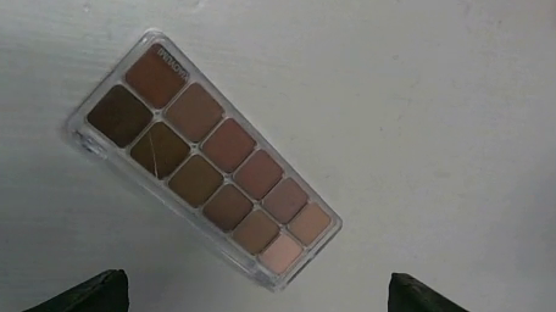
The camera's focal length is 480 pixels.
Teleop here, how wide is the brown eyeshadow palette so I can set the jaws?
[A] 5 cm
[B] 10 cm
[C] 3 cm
[A]

